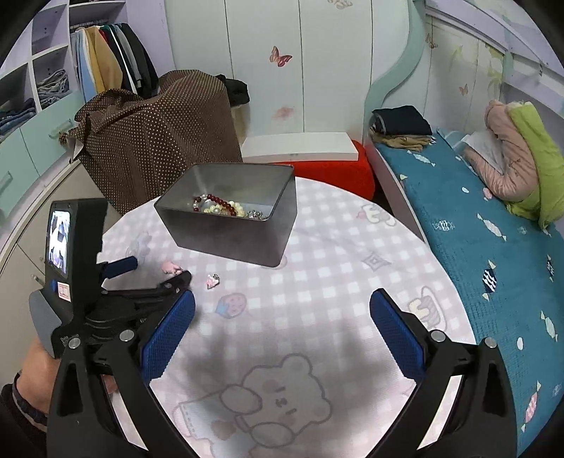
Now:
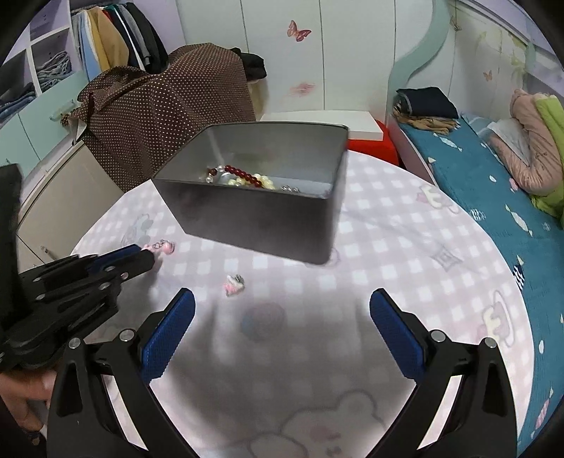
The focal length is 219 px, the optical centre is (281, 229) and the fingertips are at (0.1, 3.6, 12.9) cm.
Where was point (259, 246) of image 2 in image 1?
[230, 255]
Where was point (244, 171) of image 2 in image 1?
[221, 199]
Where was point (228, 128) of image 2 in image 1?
[209, 166]
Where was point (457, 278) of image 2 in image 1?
[384, 276]
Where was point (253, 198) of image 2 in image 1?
[224, 221]
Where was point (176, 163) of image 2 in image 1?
[170, 193]
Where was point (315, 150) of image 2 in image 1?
[273, 183]
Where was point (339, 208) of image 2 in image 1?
[290, 226]
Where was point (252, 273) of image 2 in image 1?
[225, 273]
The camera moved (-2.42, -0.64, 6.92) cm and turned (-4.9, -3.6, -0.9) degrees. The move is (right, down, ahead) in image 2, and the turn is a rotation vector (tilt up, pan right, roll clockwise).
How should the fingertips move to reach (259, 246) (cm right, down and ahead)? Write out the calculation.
Match in image 1: (230, 255)
Lens distortion: too large to triangulate
Estimated depth ≈ 16.7 cm
Right of the camera = (x - centre x) * depth / focal length = (259 - 281) * 16.7 / 219 = -1.7 cm
Down from the camera = (y - centre y) * depth / focal length = (246 - 229) * 16.7 / 219 = 1.3 cm
Offset = (right, down, depth) - fingertips = (-1.7, 1.3, 16.7) - (0.1, 3.6, 12.9) = (-1.8, -2.3, 3.8) cm
Between the fingers? no
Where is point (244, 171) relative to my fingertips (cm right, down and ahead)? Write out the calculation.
Match in image 1: (221, 199)
Lens distortion: small
Without the rotation = (221, 199) rotated by (4.9, 3.6, 0.9) degrees = (235, 179)
Parallax in x = 235 - 244 = -9 px, too small to triangulate
Estimated depth ≈ 23.5 cm
Right of the camera ≈ -4.2 cm
Down from the camera ≈ -6.5 cm
Offset = (right, down, depth) - fingertips = (-4.2, -6.5, 23.5) - (0.1, 3.6, 12.9) = (-4.3, -10.1, 10.6) cm
Between the fingers? no
